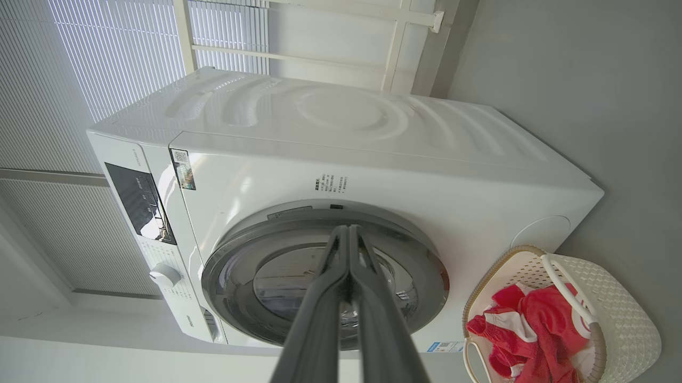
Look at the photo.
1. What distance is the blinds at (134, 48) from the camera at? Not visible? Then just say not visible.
1078 millimeters
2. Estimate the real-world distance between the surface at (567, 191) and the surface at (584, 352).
246 millimeters
